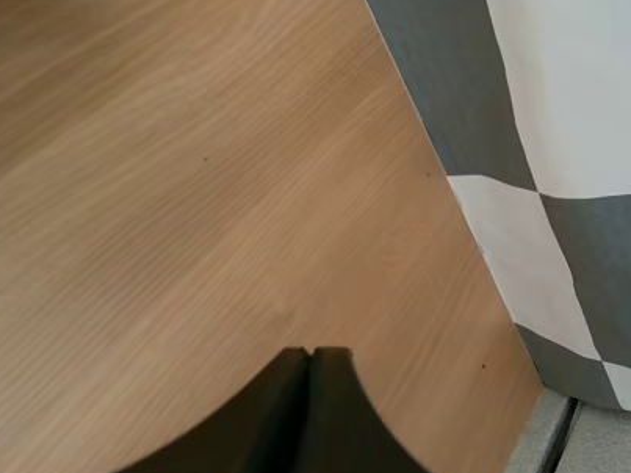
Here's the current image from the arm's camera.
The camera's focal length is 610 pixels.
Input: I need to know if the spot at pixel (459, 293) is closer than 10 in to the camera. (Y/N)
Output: N
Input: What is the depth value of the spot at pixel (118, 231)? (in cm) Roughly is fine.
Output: 28 cm
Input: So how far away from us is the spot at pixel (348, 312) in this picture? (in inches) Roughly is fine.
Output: 15 in
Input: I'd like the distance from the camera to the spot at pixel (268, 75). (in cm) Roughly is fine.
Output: 32 cm
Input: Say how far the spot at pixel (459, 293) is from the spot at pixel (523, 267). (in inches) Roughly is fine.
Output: 2 in
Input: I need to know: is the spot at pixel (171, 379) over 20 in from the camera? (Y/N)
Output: N
